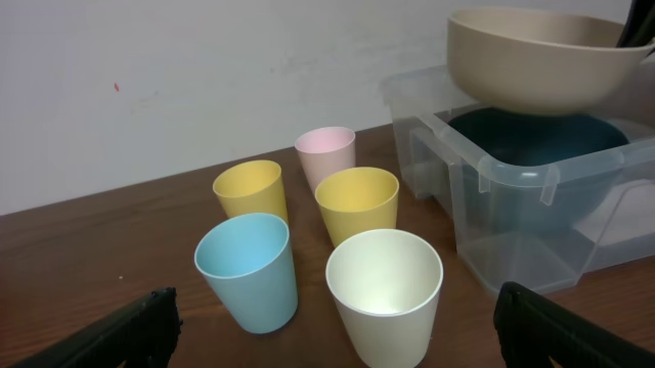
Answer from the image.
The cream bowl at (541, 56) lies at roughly 0.234 m from the camera.
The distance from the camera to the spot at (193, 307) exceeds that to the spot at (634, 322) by 0.081 m.
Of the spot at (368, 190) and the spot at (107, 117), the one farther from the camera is the spot at (107, 117).
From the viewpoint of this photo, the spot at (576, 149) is 0.333 m away.
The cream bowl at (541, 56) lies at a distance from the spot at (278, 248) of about 0.254 m.
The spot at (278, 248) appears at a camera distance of 0.297 m.
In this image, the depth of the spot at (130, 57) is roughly 0.507 m.
